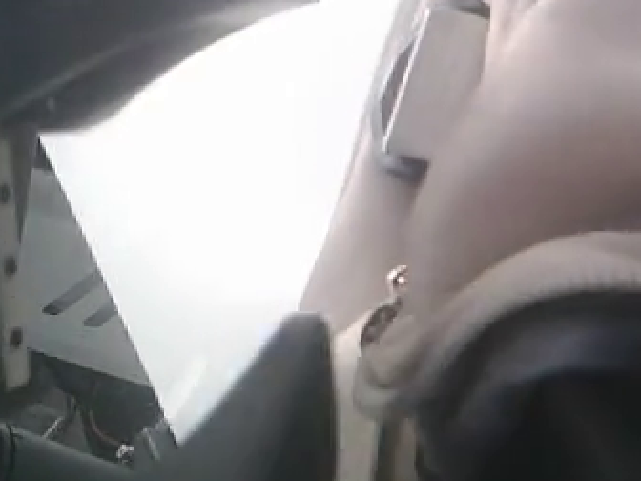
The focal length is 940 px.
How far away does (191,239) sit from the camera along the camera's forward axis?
2.180ft

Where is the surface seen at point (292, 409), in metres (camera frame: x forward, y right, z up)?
(0.096, -0.003, -0.017)

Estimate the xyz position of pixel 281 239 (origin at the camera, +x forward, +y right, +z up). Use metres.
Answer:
(0.578, -0.024, 0.001)

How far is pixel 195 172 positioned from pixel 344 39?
6.11 inches

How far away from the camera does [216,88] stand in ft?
2.493

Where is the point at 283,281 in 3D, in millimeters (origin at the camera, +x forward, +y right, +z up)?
(554, -21, -23)

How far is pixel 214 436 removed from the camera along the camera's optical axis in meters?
0.092

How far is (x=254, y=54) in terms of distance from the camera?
0.738m

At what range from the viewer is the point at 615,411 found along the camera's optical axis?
9.0cm

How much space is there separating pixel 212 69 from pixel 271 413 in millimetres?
715

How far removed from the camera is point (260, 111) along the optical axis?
0.684 meters

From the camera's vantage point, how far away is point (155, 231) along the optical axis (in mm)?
713

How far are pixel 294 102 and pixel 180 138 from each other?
0.148 metres

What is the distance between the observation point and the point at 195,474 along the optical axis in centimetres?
8.6

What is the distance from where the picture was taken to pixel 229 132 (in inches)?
27.68
